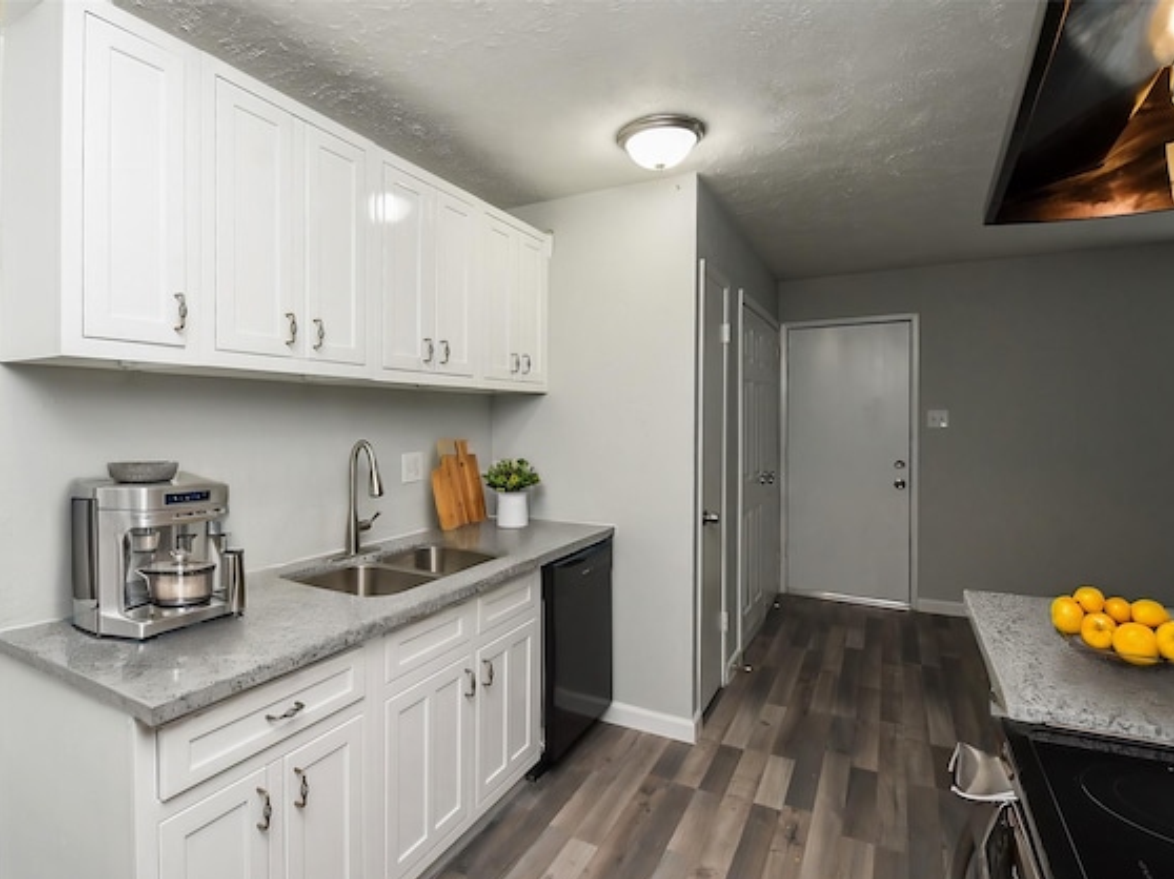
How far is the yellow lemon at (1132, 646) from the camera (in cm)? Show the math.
Edges: (1112, 646), (1158, 646)
Real span: about 7.8 cm
Span in pixels = 1158 - 1112 = 46 px
Focal length: about 640 px
Depth = focal length * real span / span in pixels = 640 * 7.8 / 46 = 108.5 cm
